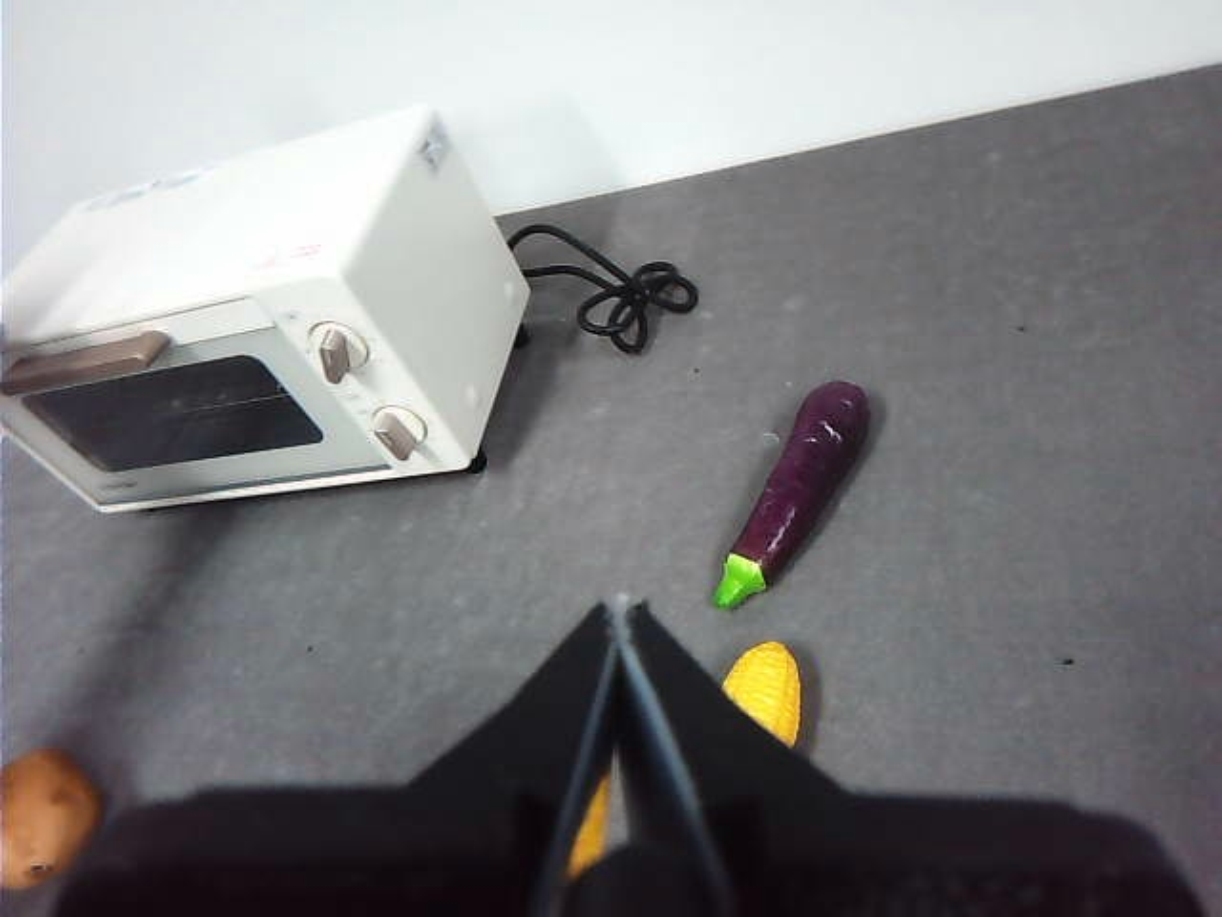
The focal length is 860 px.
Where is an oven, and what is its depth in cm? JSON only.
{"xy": [270, 316], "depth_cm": 52.6}
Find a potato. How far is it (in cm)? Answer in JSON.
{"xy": [42, 816], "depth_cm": 49.8}
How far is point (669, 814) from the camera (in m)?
0.09
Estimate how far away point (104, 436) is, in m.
0.70
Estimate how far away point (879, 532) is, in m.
0.50
